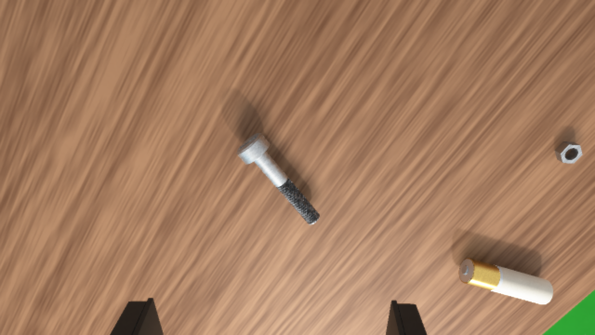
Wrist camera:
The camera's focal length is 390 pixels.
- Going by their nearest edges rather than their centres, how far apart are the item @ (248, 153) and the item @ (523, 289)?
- approx. 89 millimetres
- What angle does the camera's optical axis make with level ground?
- approx. 66°
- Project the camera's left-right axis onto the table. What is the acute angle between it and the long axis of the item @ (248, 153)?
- approx. 53°
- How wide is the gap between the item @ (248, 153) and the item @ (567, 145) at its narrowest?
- approx. 123 millimetres
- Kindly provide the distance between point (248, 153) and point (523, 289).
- approx. 169 millimetres
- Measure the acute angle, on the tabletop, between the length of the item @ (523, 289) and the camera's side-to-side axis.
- approx. 18°
